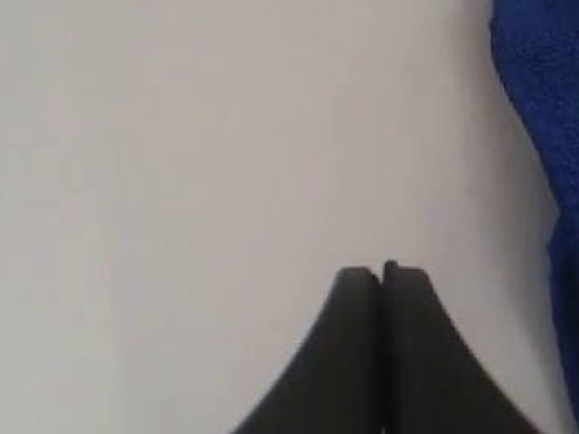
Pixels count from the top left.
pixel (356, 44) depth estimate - 21.2 cm.
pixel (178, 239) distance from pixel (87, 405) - 4.2 cm.
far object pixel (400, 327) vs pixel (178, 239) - Pixel (178, 239).
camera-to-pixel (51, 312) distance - 20.0 cm.
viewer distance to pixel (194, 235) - 20.4 cm.
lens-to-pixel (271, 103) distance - 20.9 cm.
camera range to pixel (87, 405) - 19.8 cm.
